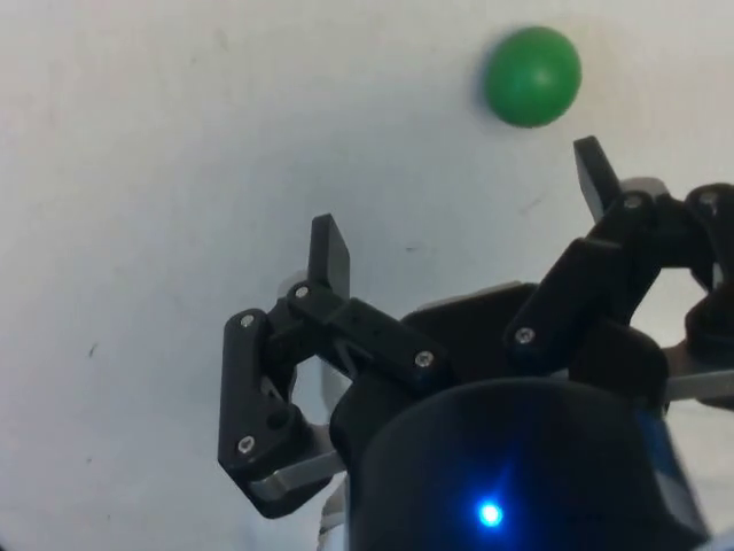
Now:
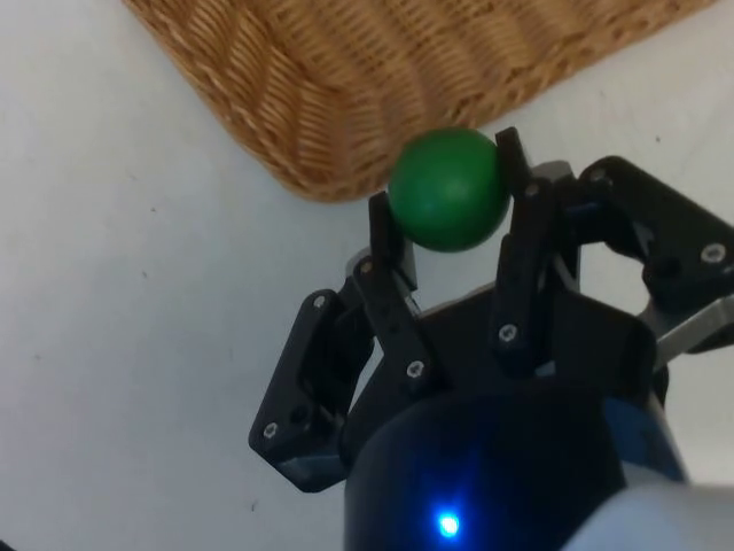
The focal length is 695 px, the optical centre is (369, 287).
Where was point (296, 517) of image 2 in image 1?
[139, 381]
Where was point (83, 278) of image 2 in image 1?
out of view
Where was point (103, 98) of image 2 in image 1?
out of view
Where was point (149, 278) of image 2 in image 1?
out of view
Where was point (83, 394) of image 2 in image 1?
out of view
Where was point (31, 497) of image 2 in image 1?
out of view
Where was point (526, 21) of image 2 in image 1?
out of view
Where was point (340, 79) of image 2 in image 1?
out of view
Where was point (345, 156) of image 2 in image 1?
out of view
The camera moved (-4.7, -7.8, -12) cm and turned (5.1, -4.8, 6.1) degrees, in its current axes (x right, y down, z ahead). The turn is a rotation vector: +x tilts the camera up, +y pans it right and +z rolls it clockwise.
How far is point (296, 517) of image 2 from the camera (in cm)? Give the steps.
Match in image 1: (139, 381)
Lens distortion: small
Corrected for the turn = (139, 381) rotated by (-5.1, 4.8, -6.1) degrees = (213, 463)
Disparity in x = 213 − 296 = -83 px
Pixels from centre = 213 − 369 = -156 px
Depth = (focal length × move right − pixels from centre × move ahead) / disparity = (695 × (-4.7) − (-156) × (-12)) / (-83) = (-3266.5 − 1872) / (-83) = -5138.5 / (-83) = 61.9 cm
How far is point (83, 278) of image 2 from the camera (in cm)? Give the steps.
Match in image 1: out of view, so can't triangulate
Estimated depth ≈ 45.8 cm
